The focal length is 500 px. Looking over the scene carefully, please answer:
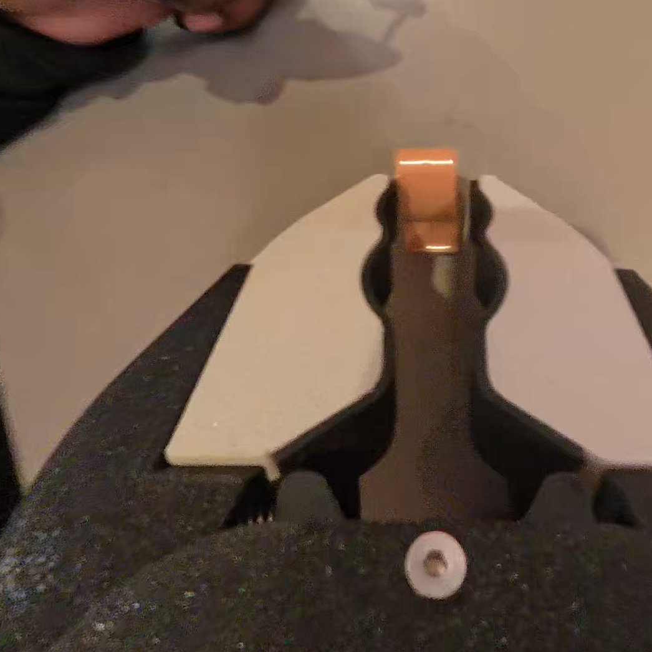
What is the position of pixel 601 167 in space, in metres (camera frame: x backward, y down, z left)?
(-0.134, -0.049, -0.084)

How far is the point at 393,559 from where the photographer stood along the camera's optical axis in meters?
0.06

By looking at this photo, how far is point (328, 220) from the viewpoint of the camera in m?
0.11

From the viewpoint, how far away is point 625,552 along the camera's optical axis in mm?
52

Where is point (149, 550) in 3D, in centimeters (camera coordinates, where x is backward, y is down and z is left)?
(-6.5, 2.2, 1.7)

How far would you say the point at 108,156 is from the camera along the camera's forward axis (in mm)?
252

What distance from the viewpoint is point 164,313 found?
0.23 meters

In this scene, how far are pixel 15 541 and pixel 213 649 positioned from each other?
0.03m

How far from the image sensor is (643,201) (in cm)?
12.8

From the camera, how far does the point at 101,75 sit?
259 millimetres

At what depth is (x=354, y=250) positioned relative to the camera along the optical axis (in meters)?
0.10

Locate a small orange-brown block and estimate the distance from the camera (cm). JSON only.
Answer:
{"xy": [425, 197], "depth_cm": 12.8}
